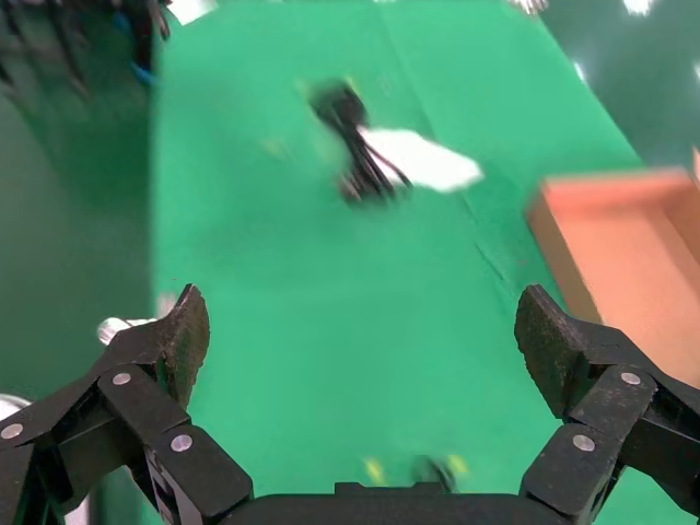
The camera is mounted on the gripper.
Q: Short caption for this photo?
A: Gripper above a green work surface
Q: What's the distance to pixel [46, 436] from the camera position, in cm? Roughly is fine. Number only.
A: 8
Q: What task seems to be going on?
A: The open gripper may be about to pick up items from the green surface, perhaps to put them in a box.
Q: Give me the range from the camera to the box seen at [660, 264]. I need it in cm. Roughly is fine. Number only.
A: 49
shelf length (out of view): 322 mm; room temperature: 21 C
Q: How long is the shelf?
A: The shelf is 322 mm long.
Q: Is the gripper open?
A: Yes, its two jaws are spread wide apart.
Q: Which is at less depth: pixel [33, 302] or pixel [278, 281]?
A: pixel [278, 281]
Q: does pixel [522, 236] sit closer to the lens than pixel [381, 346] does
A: no
